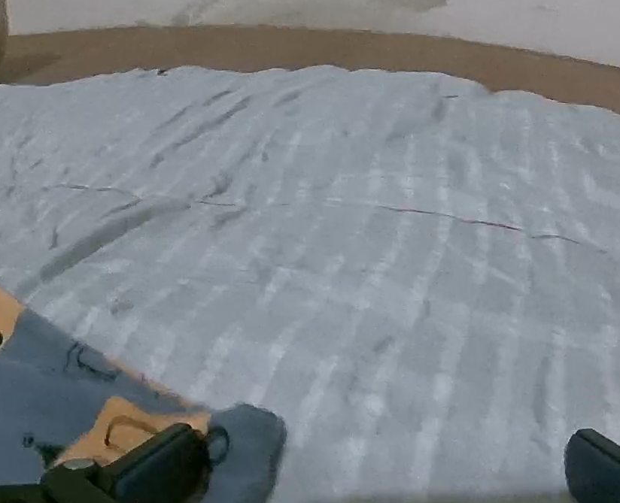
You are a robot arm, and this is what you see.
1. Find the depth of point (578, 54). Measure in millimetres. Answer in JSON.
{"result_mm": 1136}
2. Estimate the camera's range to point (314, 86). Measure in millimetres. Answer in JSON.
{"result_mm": 471}
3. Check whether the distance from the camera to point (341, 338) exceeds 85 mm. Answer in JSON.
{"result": true}
